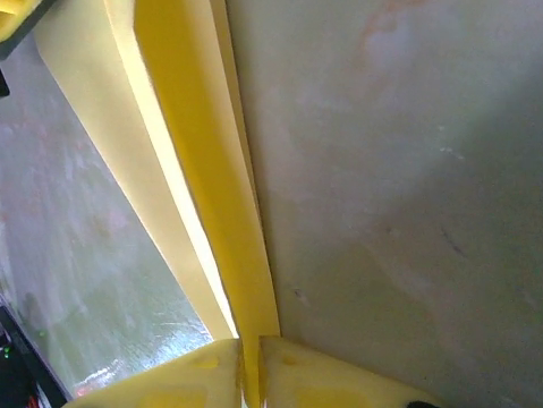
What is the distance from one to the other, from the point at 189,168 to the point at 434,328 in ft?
0.176

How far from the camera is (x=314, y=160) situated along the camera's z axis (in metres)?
0.071

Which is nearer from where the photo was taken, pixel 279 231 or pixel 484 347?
pixel 484 347

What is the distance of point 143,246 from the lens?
5.21 inches

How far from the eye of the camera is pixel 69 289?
0.219m

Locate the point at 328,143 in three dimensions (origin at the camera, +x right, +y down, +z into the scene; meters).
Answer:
(0.009, -0.009, 0.068)

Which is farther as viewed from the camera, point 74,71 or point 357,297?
point 74,71

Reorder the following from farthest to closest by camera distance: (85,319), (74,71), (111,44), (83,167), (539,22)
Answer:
(85,319) > (83,167) > (74,71) > (111,44) > (539,22)

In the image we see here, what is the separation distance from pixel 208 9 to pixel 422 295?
0.057m

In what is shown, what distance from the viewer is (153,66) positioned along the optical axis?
0.087m

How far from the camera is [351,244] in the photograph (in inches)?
2.78

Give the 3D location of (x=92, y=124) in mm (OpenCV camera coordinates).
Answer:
(-55, -24, 131)

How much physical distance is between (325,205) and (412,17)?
31mm

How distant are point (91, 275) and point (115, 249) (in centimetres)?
4.0

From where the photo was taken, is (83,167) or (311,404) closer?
(311,404)

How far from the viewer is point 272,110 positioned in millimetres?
74

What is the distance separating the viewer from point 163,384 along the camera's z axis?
72 millimetres

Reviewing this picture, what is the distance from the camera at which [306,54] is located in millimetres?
65

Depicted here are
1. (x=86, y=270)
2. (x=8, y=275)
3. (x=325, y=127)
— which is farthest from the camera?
(x=8, y=275)

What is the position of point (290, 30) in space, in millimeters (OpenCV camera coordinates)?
(3, -26, 66)

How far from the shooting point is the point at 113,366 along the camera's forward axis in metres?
0.198

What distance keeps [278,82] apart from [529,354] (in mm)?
51

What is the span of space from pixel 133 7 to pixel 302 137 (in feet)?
0.151
